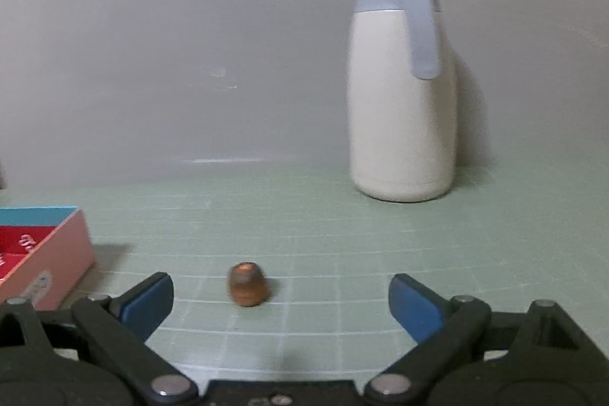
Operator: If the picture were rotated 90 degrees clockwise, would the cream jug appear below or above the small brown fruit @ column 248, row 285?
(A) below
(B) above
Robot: (A) below
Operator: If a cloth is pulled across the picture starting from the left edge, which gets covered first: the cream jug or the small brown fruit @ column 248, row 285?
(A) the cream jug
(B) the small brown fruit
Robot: (B) the small brown fruit
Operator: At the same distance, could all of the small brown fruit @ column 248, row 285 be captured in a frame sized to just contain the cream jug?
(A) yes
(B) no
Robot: (A) yes
